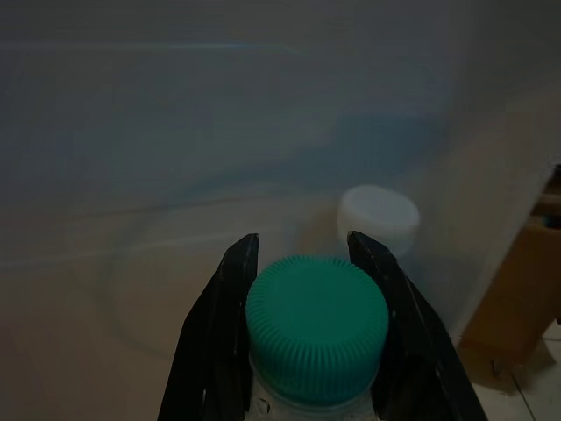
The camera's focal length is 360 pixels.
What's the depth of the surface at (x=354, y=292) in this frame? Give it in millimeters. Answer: 73 mm
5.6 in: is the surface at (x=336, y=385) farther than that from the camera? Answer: No
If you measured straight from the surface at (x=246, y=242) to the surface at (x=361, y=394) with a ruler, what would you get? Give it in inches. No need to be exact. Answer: 2 in
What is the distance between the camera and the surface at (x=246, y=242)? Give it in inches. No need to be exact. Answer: 4 in
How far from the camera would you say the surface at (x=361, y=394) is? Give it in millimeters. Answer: 66 mm
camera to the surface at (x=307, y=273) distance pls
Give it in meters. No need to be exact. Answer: 0.07 m
